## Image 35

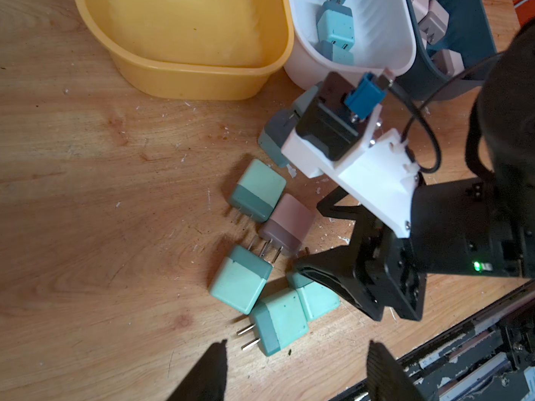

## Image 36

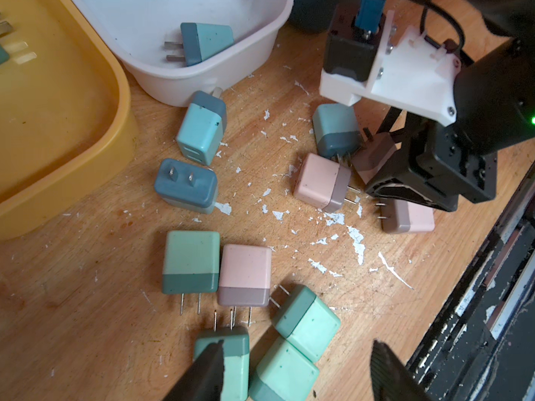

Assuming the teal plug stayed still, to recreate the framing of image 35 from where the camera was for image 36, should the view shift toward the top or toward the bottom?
Toward the bottom
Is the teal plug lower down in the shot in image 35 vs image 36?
No
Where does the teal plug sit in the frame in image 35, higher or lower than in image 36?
Higher
